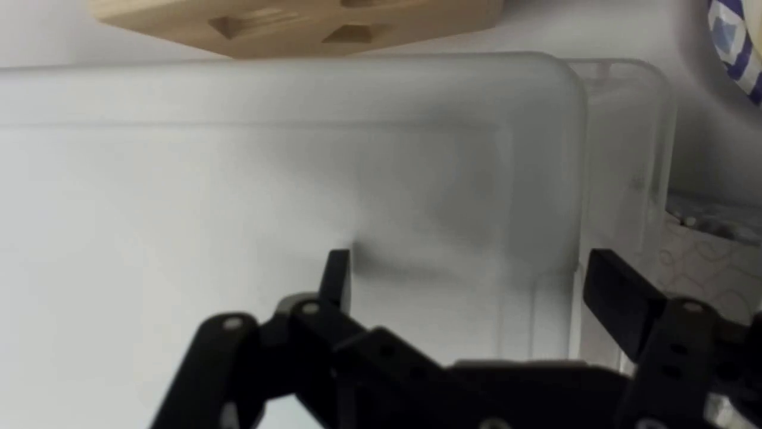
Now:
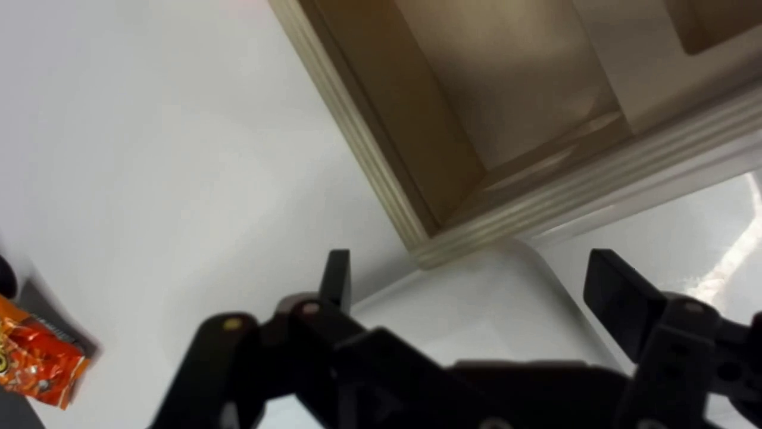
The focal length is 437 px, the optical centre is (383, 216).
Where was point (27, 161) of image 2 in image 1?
out of view
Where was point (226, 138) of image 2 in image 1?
out of view
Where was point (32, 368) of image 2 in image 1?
out of view
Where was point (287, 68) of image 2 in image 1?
out of view
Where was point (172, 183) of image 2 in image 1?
out of view
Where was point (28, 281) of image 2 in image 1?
out of view
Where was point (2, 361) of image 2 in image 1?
out of view
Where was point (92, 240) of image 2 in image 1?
out of view
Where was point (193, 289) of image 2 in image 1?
out of view
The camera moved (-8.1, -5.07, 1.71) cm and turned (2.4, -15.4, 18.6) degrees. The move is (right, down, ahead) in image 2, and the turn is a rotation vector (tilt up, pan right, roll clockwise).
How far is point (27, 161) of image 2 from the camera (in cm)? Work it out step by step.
In image 1: out of view, so can't triangulate
Depth: about 41.7 cm
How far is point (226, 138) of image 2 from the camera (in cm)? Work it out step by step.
In image 1: out of view, so can't triangulate
Depth: about 32.5 cm
